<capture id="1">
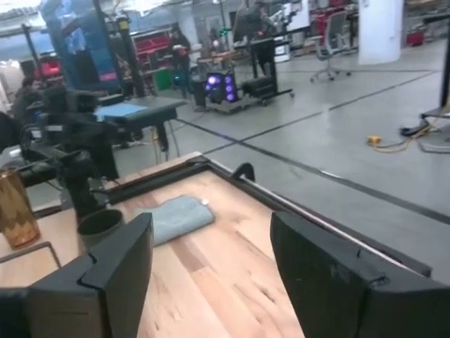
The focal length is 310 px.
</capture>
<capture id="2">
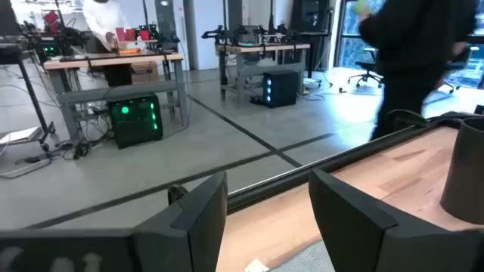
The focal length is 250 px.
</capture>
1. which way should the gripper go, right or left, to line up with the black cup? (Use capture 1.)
Left
